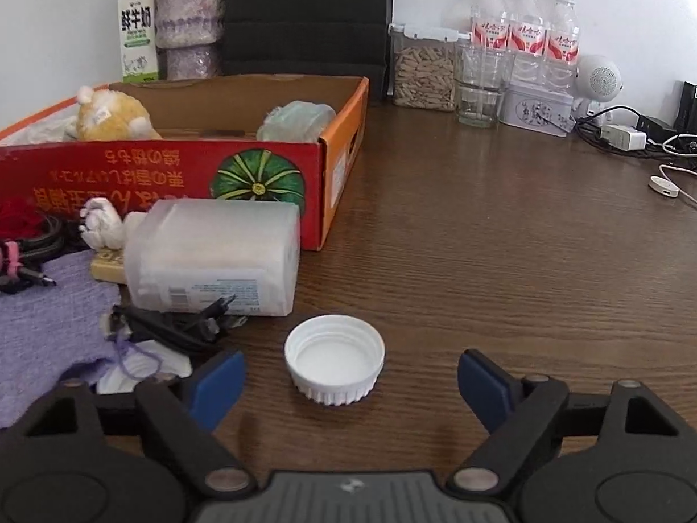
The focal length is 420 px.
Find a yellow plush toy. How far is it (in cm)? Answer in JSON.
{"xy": [107, 115], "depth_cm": 23.9}
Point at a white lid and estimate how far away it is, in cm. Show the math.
Position in the image: (335, 354)
Edges: (285, 360), (383, 360)
Span in pixels = 383 − 285 = 98 px
Physical span ≈ 4.0 cm
Distance from the camera = focal length × physical span / span in pixels = 420 × 4.0 / 98 = 17.1 cm
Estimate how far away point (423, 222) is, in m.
0.31
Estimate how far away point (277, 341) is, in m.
0.20
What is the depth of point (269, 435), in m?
0.16
